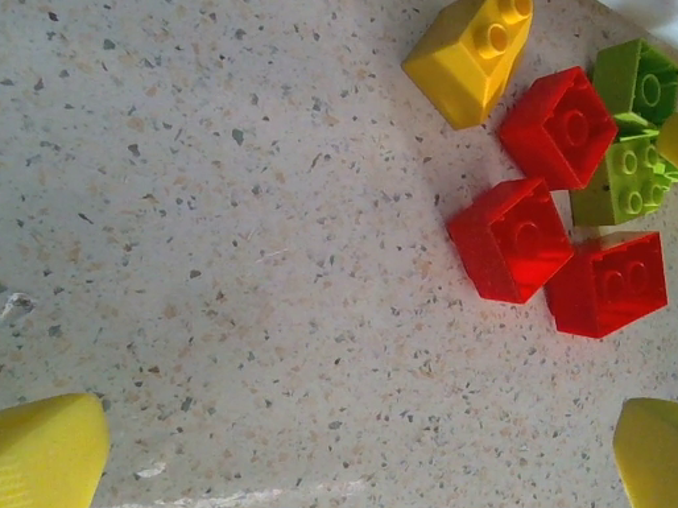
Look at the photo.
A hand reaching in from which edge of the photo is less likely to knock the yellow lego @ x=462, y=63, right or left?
Left
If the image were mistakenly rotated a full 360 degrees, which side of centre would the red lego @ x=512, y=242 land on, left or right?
Right
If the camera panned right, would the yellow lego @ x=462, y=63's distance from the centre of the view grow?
No
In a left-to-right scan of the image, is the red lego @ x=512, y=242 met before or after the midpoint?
After
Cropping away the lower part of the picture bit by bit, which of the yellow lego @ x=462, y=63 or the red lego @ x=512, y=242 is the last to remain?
The yellow lego
